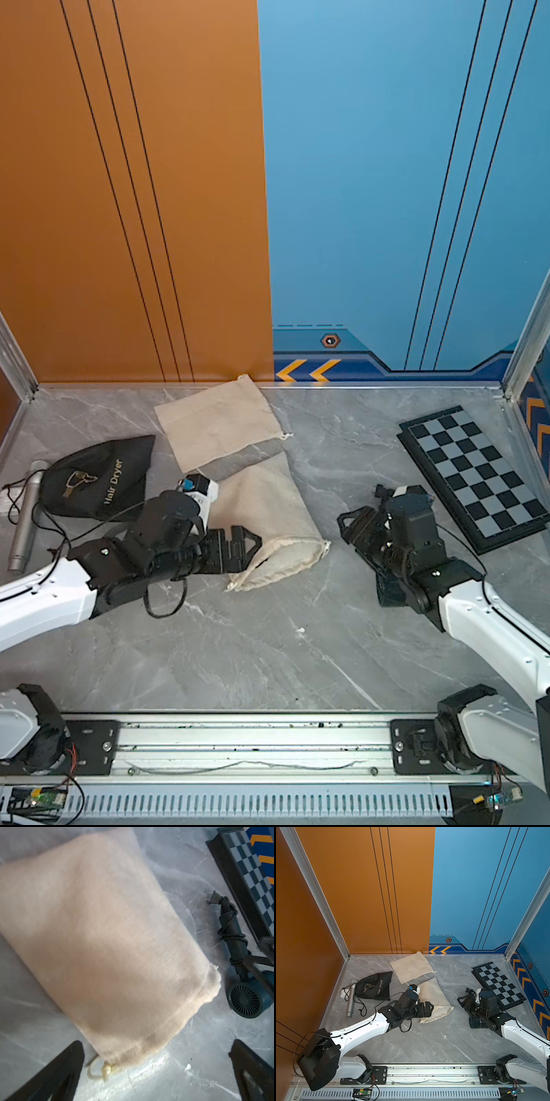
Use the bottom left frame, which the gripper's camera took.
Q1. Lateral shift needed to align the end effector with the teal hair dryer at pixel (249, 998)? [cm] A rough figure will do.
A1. It's 17 cm right.

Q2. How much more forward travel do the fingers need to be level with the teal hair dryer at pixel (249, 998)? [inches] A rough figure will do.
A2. Around 6 in forward.

